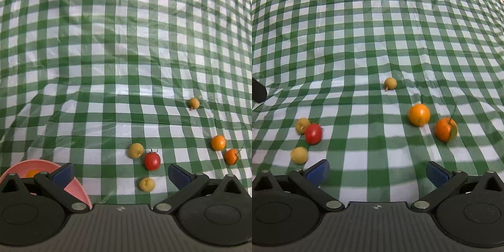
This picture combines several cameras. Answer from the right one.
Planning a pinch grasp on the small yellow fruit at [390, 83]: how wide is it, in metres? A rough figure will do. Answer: 0.03 m
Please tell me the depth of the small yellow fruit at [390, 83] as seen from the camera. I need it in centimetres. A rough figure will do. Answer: 32 cm
